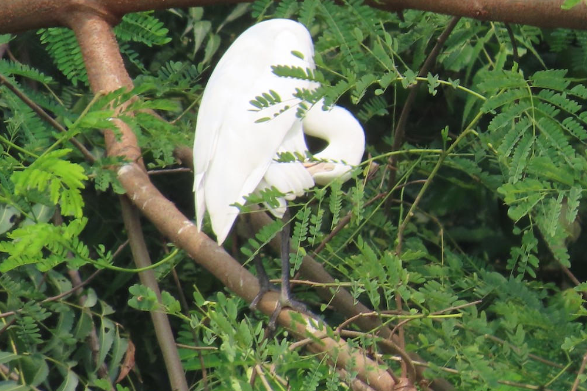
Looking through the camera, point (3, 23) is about 1.96 m away.
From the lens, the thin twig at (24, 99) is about 1.87 m away.
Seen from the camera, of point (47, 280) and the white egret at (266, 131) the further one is point (47, 280).
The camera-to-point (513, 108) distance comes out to 1.60 m.
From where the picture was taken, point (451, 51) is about 2.13 m away.
